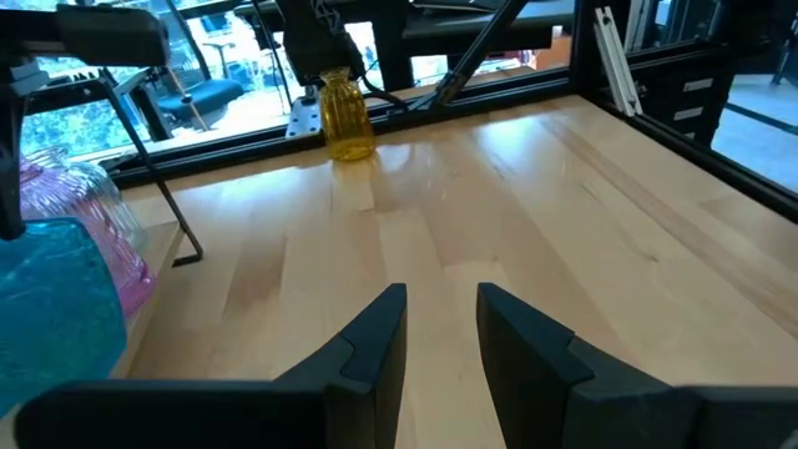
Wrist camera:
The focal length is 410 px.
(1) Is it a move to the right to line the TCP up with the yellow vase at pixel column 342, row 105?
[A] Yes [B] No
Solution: B
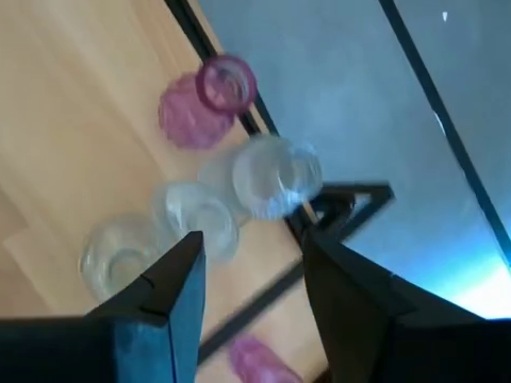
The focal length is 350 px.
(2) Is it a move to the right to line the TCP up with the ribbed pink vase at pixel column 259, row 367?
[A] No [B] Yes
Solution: B
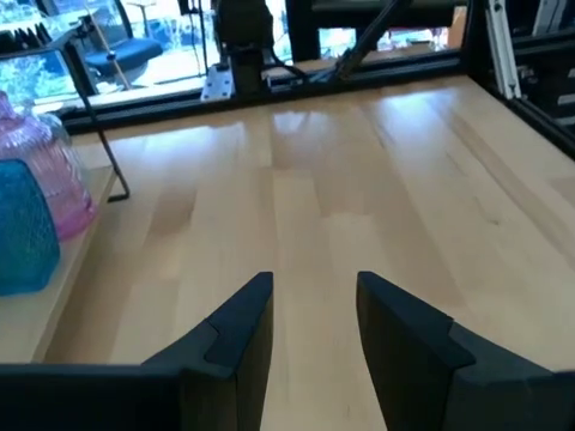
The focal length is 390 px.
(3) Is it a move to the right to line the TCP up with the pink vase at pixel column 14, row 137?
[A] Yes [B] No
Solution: B
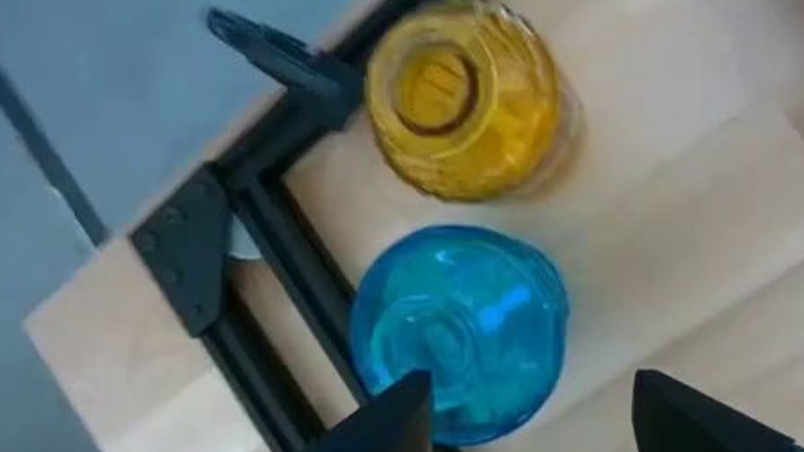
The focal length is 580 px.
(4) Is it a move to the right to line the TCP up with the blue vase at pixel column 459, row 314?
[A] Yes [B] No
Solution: B
